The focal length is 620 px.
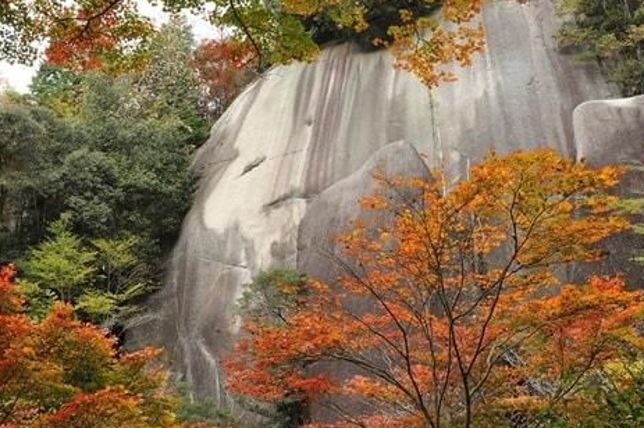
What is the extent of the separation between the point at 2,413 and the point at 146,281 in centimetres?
949

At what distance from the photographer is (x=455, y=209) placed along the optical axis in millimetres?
5991

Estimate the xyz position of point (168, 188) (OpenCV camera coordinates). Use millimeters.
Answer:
(-4441, -747, 17830)

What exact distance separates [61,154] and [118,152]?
159 centimetres

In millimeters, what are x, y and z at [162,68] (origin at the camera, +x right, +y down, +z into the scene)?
(-5709, -5187, 21757)

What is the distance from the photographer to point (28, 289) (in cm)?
1365

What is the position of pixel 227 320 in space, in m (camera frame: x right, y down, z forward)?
(-2.29, 2.56, 15.04)

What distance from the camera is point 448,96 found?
16.7 m

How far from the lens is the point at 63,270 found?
14.8 meters

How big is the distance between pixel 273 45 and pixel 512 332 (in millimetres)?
3945

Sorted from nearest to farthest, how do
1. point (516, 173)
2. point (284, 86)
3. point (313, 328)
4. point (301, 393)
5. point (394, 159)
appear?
point (516, 173), point (313, 328), point (301, 393), point (394, 159), point (284, 86)

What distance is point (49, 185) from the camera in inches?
652

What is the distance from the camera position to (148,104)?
20.6m

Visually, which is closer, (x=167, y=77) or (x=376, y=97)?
(x=376, y=97)

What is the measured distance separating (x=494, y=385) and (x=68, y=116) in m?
17.0

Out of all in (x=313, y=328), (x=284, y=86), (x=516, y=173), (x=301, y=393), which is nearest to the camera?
(x=516, y=173)

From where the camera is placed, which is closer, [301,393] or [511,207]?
[511,207]

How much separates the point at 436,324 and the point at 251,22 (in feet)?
15.0

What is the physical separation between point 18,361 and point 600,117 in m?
12.6

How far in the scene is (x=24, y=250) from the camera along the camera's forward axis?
17.1 metres

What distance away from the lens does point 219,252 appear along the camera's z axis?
54.1 ft

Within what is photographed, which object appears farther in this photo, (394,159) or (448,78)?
(394,159)

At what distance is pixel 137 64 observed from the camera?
247 inches
